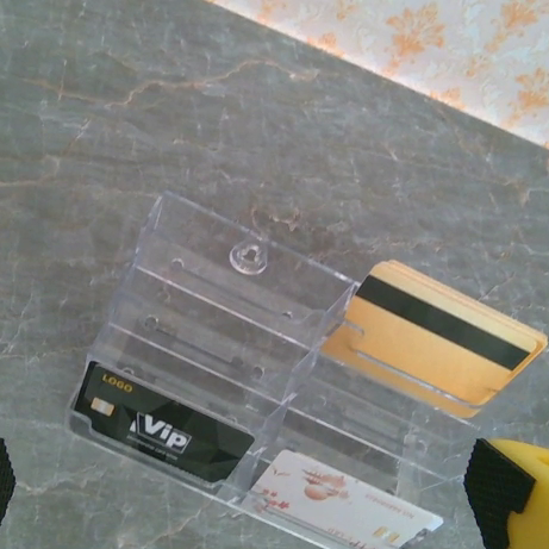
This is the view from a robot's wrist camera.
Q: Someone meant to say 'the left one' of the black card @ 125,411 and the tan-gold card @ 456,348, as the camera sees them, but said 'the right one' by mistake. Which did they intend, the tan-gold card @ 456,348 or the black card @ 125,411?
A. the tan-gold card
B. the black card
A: B
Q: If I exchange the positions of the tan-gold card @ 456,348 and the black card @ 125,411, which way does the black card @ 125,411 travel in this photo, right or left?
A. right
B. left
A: A
